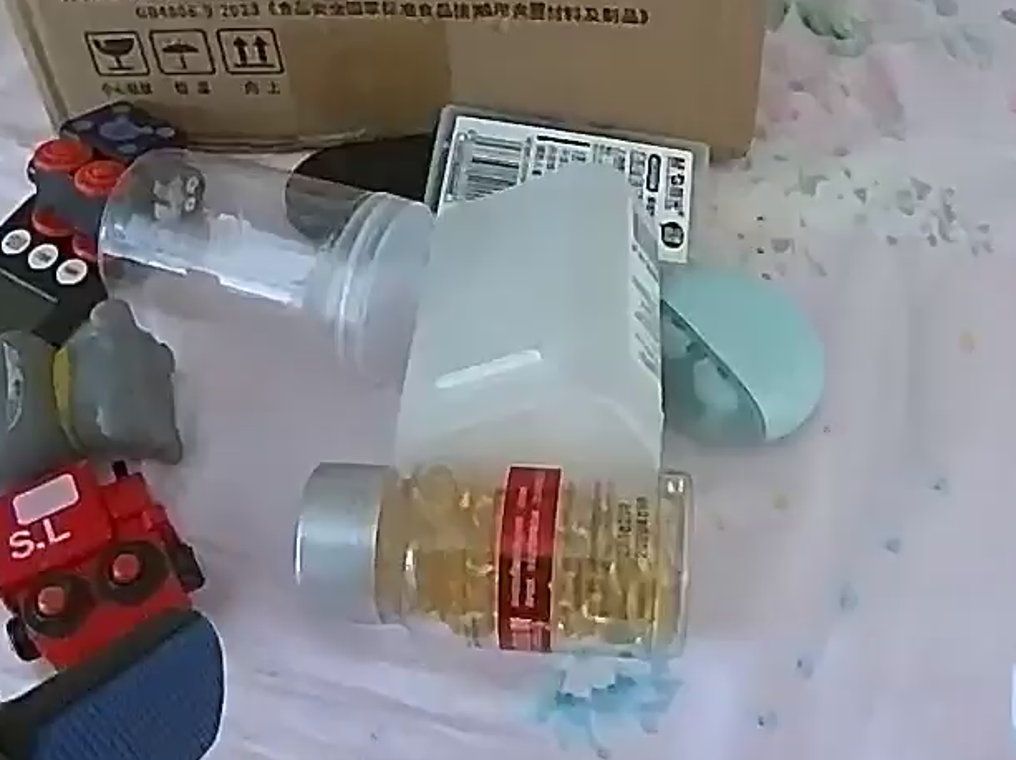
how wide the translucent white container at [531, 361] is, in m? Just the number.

0.063

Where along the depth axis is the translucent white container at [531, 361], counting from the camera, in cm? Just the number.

30.0

